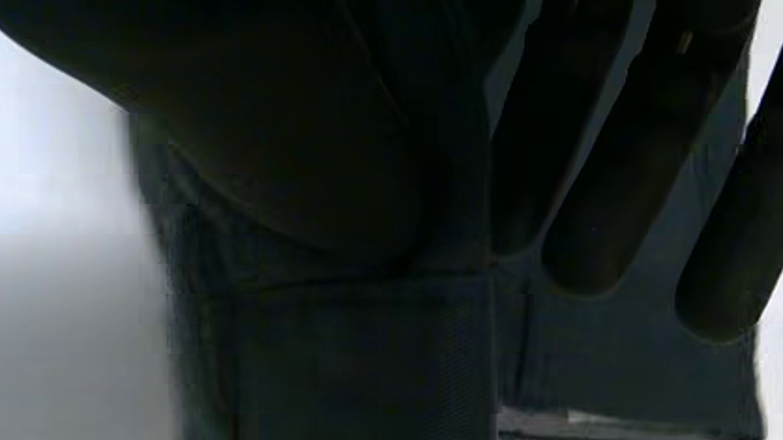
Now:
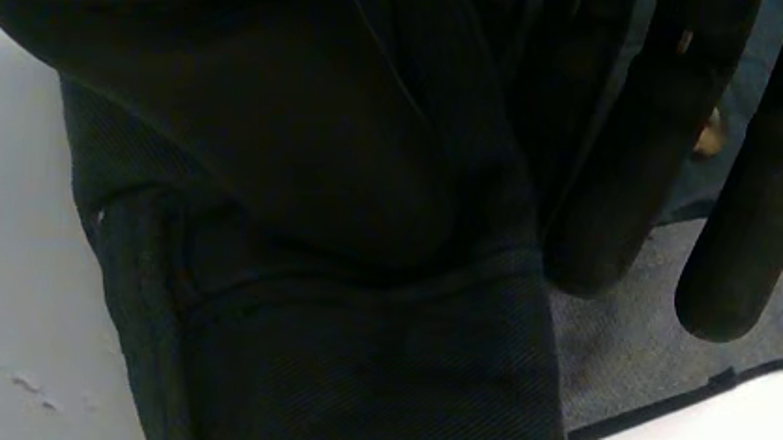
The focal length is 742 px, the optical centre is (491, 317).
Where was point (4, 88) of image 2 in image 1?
out of view
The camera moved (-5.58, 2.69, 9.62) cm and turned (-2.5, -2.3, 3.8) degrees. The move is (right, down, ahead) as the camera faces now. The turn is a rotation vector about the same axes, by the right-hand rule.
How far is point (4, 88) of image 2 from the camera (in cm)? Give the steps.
Same point in image 1: out of view, so can't triangulate
Depth ~ 11.3 cm
